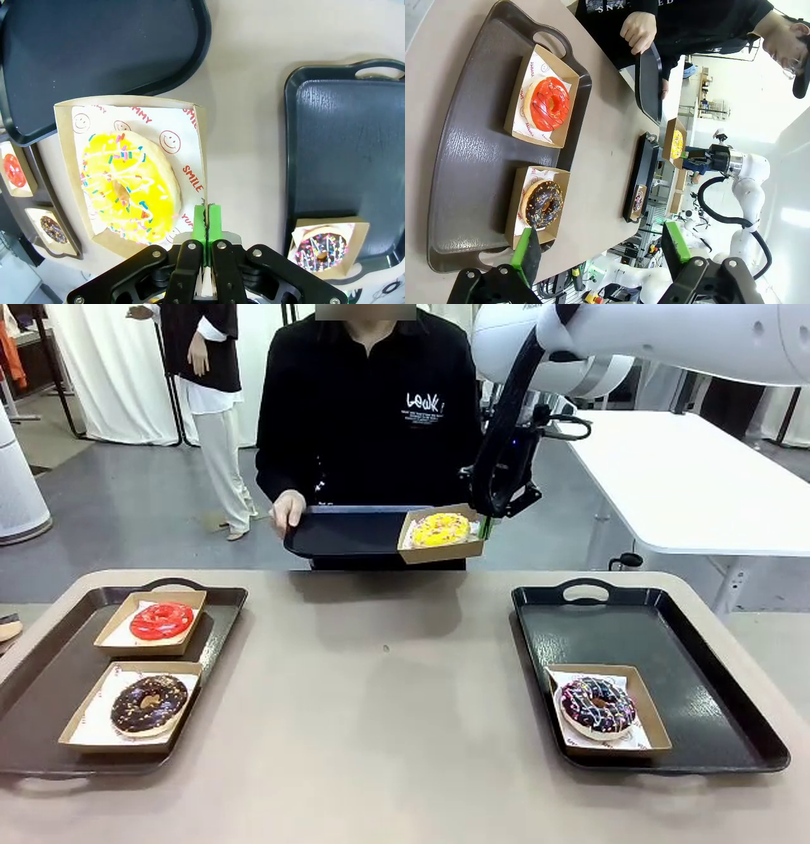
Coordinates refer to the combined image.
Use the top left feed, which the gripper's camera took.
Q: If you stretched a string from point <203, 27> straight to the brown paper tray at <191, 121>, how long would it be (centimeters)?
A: It's about 16.7cm.
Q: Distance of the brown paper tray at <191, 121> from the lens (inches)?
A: The brown paper tray at <191, 121> sits about 5.4in away.
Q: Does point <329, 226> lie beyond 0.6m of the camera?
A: Nope.
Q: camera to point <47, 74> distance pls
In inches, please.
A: About 12.4in from the camera.
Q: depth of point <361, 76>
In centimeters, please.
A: 23.8cm, roughly.
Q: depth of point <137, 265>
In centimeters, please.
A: 8.7cm, roughly.
